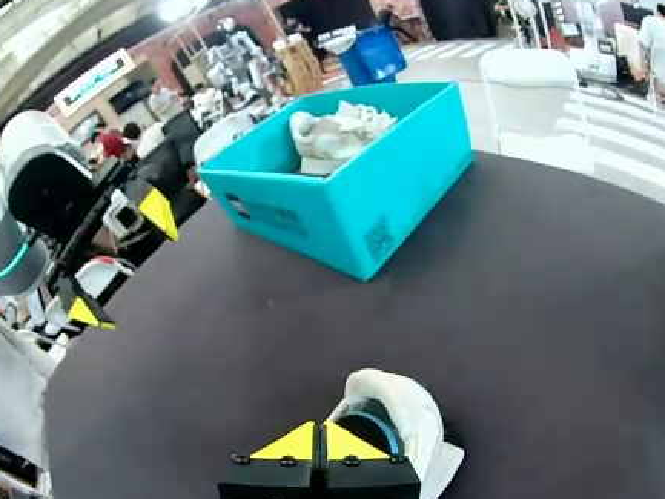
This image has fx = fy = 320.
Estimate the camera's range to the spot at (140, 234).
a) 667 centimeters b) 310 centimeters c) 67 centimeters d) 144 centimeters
d
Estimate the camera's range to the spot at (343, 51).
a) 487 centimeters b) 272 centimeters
b
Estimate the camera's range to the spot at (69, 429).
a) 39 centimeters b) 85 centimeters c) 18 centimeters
a
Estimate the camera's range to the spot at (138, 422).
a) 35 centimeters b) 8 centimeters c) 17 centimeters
a
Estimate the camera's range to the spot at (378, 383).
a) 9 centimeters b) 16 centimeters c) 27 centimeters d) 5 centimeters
b
